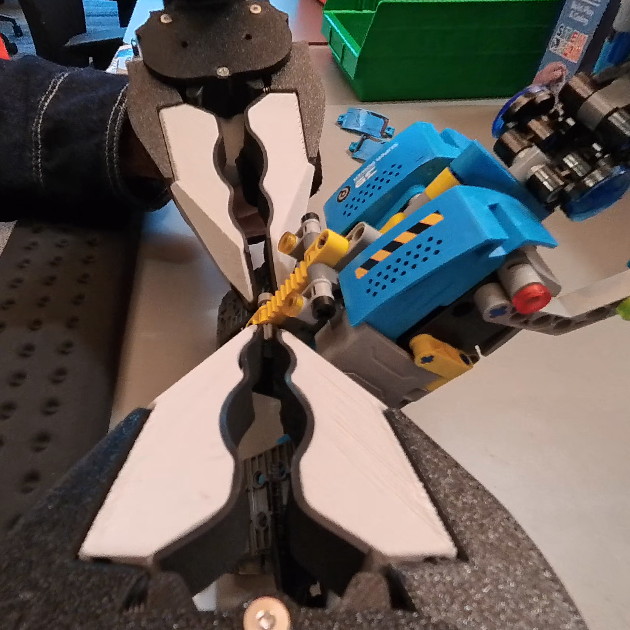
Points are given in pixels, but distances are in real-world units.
The distance separating point (168, 150) and point (88, 536) is roughly 16.4 cm.
The distance separating point (608, 503) and point (567, 507) is roughly 2.4 cm.
The distance separating point (313, 130) and point (173, 10) is roughly 9.5 cm.
Depth-wise, point (173, 10) exceeds point (168, 150) by 3.0 cm.
The depth at point (88, 536) is 5.7 cm.
From the lens, point (608, 503) is about 21.9 cm away.
The camera is separated from point (313, 130) by 19.1 cm.
From where the picture was taken, point (567, 507) is about 21.5 cm away.
